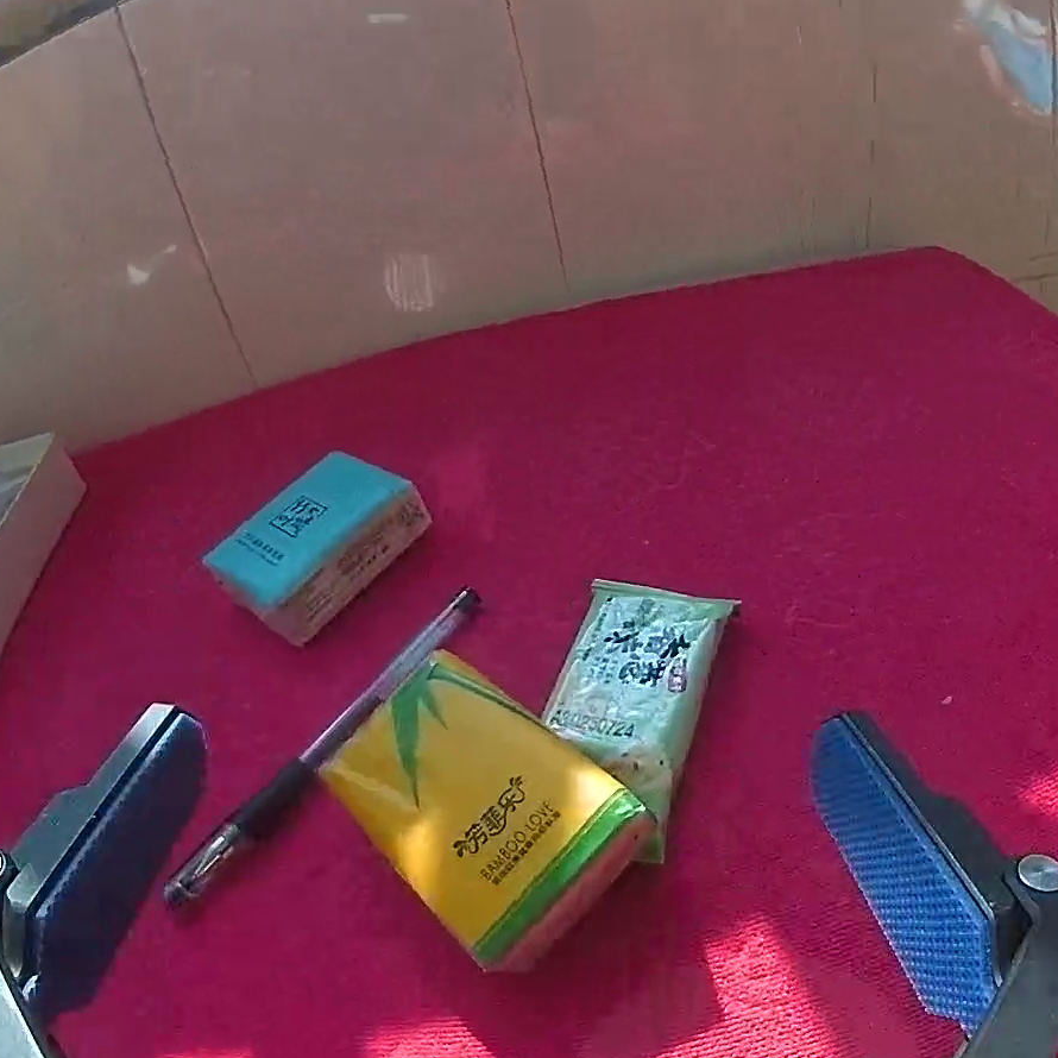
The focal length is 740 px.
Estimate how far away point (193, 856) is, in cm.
19.0
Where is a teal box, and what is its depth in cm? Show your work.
Position in the image: (308, 553)
Endpoints: (247, 607), (391, 473)
Size in the image = √((391 − 247)² + (607 − 473)²) = 197 px
True size ≈ 7.3 cm
Distance from the camera = focal length × true size ÷ size in the image = 740 × 7.3 ÷ 197 = 27.4 cm
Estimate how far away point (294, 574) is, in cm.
24.7
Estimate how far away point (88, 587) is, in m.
0.31
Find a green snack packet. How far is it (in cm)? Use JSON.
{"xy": [624, 698], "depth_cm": 20.1}
